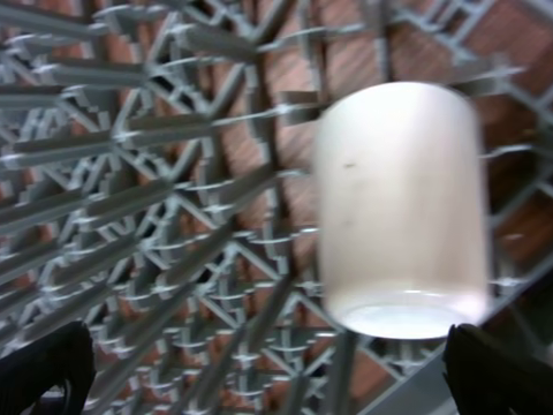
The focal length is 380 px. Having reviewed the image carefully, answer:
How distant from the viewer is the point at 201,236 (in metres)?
0.260

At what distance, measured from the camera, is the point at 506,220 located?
0.211 m

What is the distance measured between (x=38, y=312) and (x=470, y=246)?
35.4 cm

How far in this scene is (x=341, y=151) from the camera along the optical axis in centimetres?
15.1

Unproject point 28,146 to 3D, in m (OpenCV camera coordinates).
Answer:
(-0.135, -0.033, 0.199)

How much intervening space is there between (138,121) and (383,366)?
0.205 metres

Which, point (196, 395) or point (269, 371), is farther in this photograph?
point (269, 371)

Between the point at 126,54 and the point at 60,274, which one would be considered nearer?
the point at 60,274

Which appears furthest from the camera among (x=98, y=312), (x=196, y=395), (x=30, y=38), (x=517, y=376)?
(x=98, y=312)

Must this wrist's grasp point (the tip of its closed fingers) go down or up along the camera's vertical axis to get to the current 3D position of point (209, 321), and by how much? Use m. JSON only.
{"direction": "down", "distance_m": 0.052}

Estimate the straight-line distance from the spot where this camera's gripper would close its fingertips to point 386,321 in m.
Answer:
0.065

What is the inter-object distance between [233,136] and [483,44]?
0.484 ft

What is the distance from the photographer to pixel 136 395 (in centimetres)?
32.9

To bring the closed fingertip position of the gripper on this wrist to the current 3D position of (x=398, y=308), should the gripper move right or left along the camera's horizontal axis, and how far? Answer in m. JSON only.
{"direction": "right", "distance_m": 0.045}

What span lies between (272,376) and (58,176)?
8.72 inches

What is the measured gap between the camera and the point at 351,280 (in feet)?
0.450

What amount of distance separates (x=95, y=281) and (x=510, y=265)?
28.6cm

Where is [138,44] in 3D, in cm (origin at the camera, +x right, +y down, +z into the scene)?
(-9.1, -10.7, 24.3)

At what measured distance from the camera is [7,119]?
0.910 feet

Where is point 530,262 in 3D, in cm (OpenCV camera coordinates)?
(14.1, 3.0, 20.9)

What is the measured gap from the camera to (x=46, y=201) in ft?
0.826

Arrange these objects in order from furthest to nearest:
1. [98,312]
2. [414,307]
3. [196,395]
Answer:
[98,312] → [196,395] → [414,307]

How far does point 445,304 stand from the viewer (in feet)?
0.416

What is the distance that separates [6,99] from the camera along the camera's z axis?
9.55 inches

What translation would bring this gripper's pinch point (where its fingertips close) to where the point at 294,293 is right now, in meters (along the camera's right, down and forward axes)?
(0.014, 0.023, 0.155)

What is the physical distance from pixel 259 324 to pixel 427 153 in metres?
0.130
